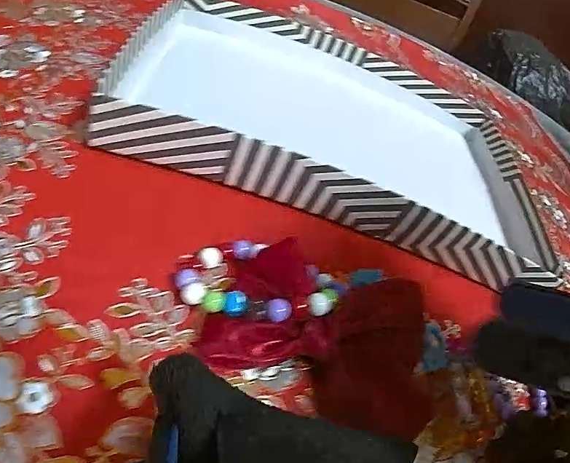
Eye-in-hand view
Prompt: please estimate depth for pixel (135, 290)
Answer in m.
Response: It's about 0.188 m away.

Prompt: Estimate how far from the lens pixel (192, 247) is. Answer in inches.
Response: I'd estimate 8.5 in.

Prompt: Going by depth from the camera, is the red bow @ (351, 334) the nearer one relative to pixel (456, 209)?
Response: Yes.

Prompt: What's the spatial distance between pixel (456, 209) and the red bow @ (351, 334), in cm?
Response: About 20.1 cm, straight-line.

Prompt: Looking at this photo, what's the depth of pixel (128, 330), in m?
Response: 0.174 m or so.

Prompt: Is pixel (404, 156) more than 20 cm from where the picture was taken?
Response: Yes.

